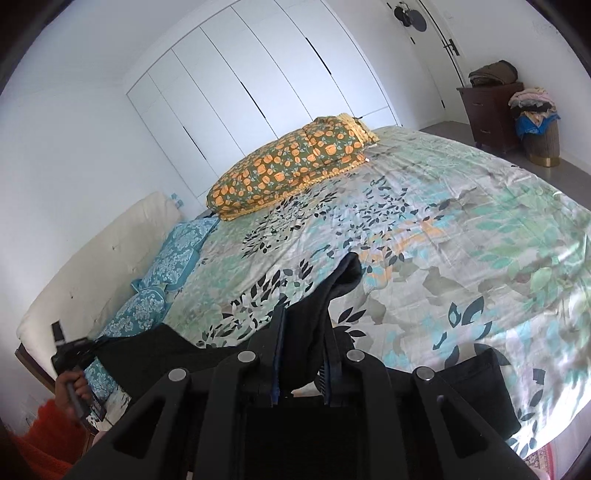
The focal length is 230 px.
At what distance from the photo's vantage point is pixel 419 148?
781 mm

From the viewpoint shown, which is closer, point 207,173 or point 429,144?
point 429,144

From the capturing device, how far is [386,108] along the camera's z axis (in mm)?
1808

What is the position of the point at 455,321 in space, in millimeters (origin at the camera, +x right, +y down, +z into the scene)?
(232, 99, 267)

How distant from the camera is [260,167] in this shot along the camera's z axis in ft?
3.512

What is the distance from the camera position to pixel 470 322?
249mm

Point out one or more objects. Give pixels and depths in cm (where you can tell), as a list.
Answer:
- orange-patterned pillow [292, 166]: 102.9 cm
- pants [344, 277]
- cover [443, 240]: 39.9 cm
- cream headboard [92, 266]
- dark dresser [491, 111]

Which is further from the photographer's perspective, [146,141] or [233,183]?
[146,141]

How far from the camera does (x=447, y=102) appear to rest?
1889 mm

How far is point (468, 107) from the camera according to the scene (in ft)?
3.695

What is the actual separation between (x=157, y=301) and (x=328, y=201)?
2.923 ft

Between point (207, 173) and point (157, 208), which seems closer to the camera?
point (157, 208)

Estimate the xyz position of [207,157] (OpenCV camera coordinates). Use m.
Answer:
(-0.985, -1.041, 2.150)

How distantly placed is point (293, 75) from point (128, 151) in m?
1.764

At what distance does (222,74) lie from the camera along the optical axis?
5.347ft

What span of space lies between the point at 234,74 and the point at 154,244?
1.749m

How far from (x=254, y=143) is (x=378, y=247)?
79.61 inches

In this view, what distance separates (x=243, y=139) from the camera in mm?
2054
